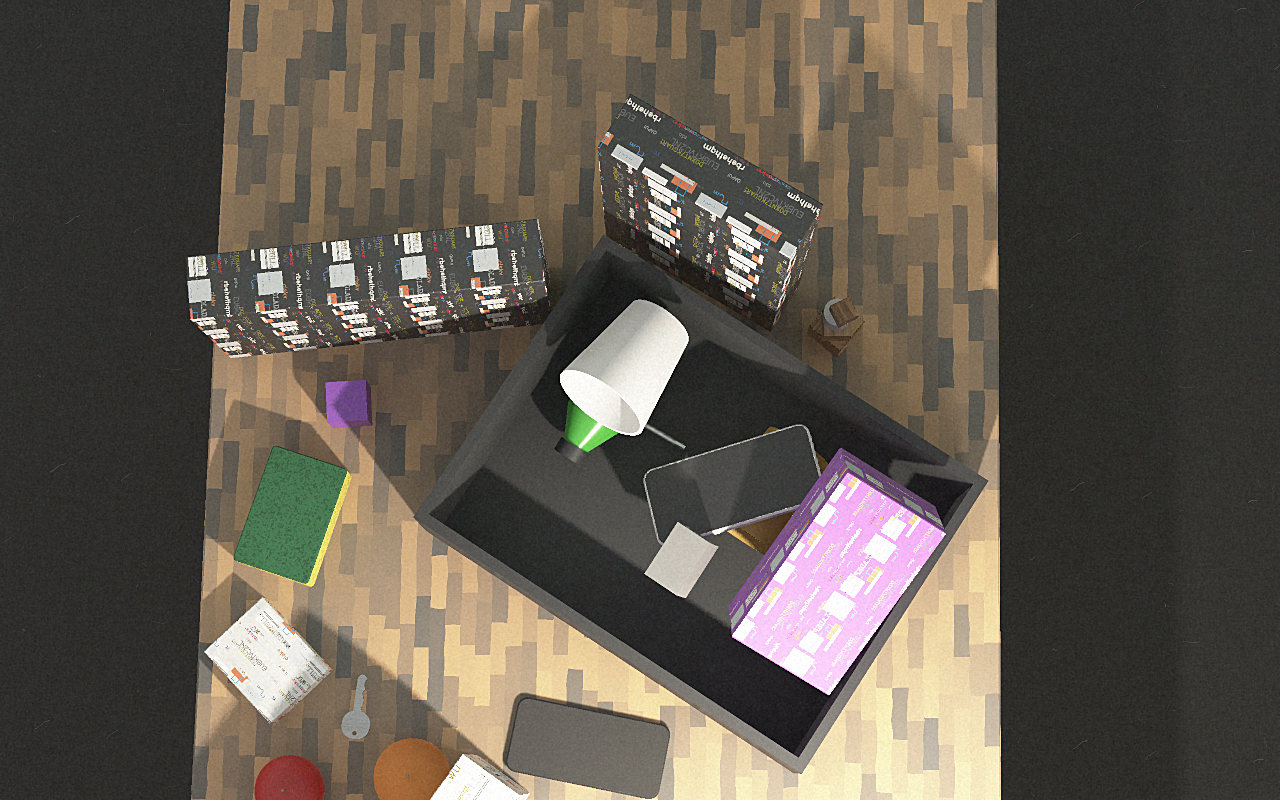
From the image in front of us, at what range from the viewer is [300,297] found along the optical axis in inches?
76.95

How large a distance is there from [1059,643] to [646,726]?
1.039m

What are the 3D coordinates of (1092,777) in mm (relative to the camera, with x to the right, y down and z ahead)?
(578, 482, 2939)

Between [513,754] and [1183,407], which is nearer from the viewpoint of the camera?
[513,754]

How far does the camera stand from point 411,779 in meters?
2.015

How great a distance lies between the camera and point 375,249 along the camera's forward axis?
1.961 m

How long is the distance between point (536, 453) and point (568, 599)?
0.138 meters

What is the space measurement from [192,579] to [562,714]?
41.12 inches

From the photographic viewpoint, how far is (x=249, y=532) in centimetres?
207.4

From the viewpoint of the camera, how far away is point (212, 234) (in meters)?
3.059

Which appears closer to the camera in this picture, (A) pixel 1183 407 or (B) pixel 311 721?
(B) pixel 311 721

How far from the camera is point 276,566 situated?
6.787 ft

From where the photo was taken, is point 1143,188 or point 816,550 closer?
point 816,550

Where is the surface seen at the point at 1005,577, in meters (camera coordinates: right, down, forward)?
(0.473, 0.230, 2.980)

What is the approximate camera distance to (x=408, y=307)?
2002 millimetres

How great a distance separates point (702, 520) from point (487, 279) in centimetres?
28.5

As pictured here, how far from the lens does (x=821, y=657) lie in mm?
1941
